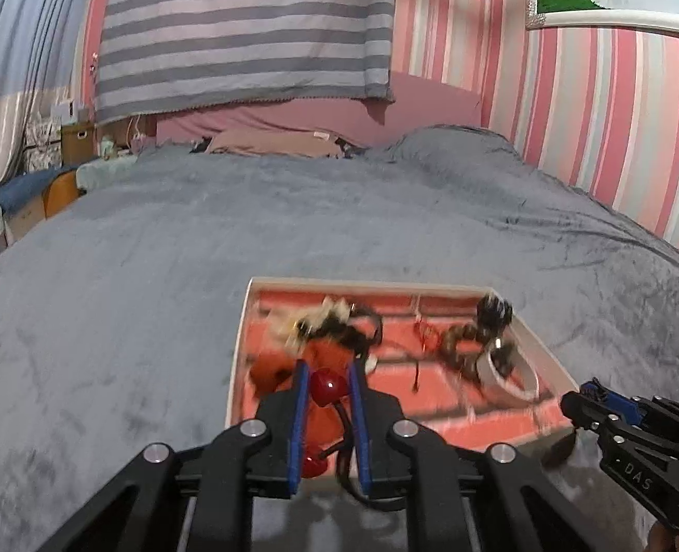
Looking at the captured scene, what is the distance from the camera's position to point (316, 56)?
1.457 m

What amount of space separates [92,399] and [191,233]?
0.386 metres

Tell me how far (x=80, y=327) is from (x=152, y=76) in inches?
67.28

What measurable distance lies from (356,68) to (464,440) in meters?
1.841

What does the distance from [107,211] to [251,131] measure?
45.36 inches

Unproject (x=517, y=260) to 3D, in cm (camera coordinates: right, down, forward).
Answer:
(38.5, -3.5, 61.4)

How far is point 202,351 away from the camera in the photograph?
29.1 centimetres

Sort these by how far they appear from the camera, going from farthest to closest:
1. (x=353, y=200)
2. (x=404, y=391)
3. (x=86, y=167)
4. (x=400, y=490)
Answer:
1. (x=86, y=167)
2. (x=353, y=200)
3. (x=404, y=391)
4. (x=400, y=490)

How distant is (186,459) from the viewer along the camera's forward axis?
0.065m

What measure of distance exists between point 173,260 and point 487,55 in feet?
7.542

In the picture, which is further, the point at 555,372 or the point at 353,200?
the point at 353,200

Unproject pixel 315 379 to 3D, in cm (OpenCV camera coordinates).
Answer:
(-0.9, 4.1, 12.3)

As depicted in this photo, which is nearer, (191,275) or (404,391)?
(404,391)

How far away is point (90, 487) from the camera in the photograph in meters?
0.137

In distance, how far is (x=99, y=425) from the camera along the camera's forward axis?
0.608ft

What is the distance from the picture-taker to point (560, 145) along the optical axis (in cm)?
122.5

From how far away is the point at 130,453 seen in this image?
0.574 ft

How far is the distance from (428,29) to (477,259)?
1.866 metres

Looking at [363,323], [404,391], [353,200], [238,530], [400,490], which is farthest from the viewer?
[353,200]

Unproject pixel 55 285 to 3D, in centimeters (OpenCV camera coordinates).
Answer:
(-41.5, 1.1, 33.1)

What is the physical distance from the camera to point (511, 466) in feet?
0.193

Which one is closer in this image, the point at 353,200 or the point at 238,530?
the point at 238,530

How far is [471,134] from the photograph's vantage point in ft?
5.128
